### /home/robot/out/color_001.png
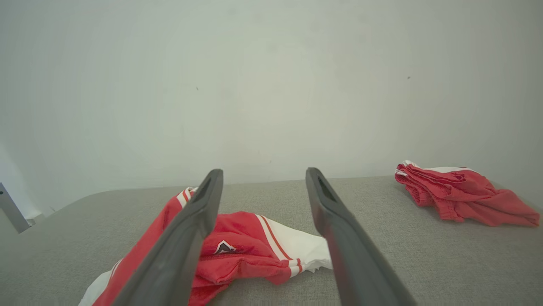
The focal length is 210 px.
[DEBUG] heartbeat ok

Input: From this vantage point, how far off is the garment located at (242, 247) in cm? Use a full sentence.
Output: The camera is separated from the garment located at (242, 247) by 22.9 cm.
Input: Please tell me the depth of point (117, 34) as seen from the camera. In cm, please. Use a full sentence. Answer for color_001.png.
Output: The camera sees point (117, 34) at a depth of 58.2 cm.
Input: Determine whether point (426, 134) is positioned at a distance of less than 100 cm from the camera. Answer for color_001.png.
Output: yes
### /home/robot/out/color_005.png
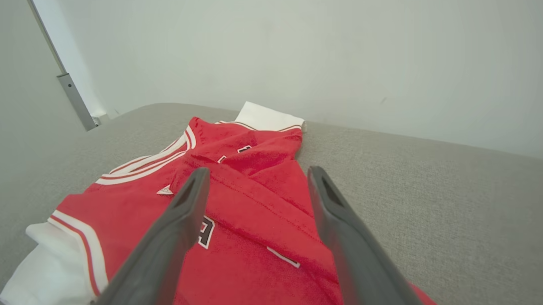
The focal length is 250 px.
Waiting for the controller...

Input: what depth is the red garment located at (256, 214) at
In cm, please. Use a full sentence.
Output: From the lens, the red garment located at (256, 214) is about 22.7 cm away.
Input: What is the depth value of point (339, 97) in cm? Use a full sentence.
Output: The range from the camera to point (339, 97) is 56.1 cm.
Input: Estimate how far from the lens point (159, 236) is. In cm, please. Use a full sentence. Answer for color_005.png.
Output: The camera sees point (159, 236) at a depth of 7.0 cm.
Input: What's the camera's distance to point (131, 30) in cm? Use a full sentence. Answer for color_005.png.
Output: Measured from the camera, point (131, 30) is 76.8 cm away.
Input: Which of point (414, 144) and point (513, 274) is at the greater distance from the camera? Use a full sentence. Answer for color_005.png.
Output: Between point (414, 144) and point (513, 274), the greater distance from the camera belongs to point (414, 144).
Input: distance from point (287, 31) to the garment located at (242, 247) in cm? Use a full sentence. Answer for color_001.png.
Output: In the real scene, point (287, 31) and the garment located at (242, 247) are separated by 52.7 cm, point to point.
